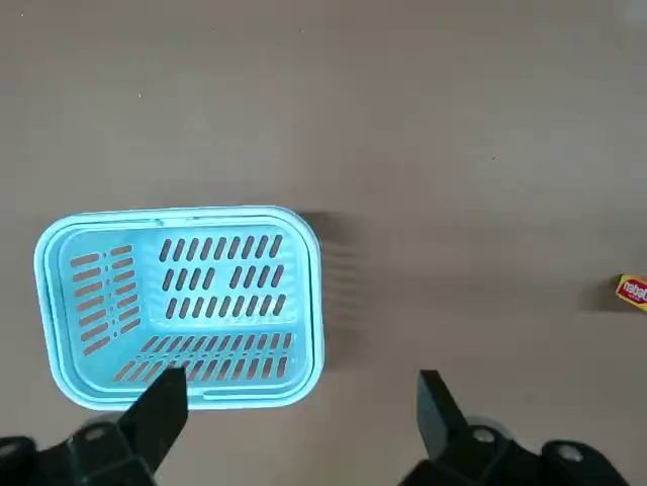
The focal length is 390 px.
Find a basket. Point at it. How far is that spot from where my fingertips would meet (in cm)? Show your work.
Where the fingertips would meet: at (304, 376), depth ~ 15.6 cm
Basket: at (62, 305), depth ~ 45.9 cm
Forward = object depth - fingertip depth = 45.9 - 15.6 = 30.3 cm
Right of the fingertips ~ -30.2 cm
Down from the fingertips ~ 1.6 cm
Total distance = sqrt(forward**2 + right**2 + down**2) = sqrt(30.3**2 + (-30.2)**2 + 1.6**2) = 42.8 cm
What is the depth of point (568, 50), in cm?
55.9
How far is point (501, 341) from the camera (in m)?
0.628
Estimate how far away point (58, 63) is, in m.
0.577
